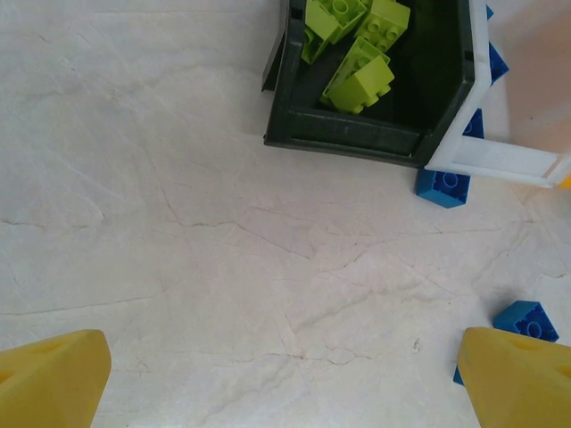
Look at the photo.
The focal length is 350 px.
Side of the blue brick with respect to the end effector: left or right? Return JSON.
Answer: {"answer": "right"}
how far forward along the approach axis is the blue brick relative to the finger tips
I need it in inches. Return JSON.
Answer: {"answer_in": 7.1}
